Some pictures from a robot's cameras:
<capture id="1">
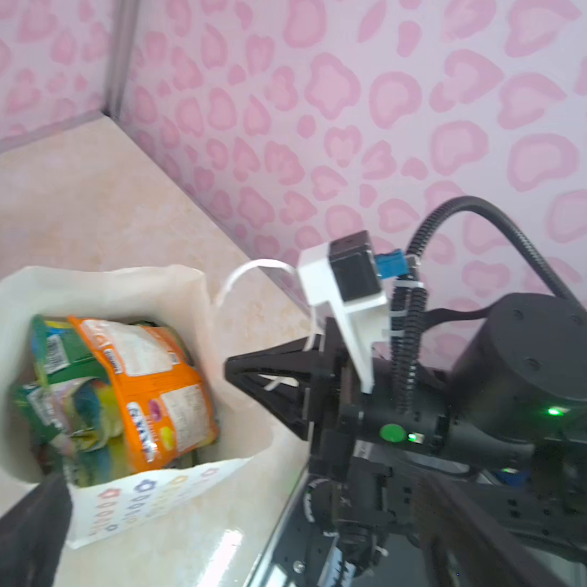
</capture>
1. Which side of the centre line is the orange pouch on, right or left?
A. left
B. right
A
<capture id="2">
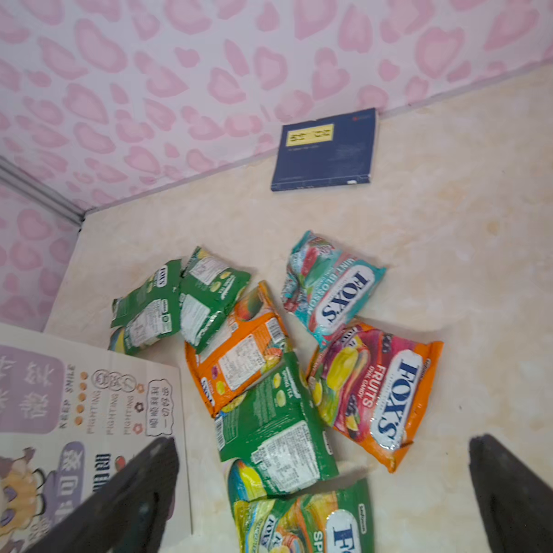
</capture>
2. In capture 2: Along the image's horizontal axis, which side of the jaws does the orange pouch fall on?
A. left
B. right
B
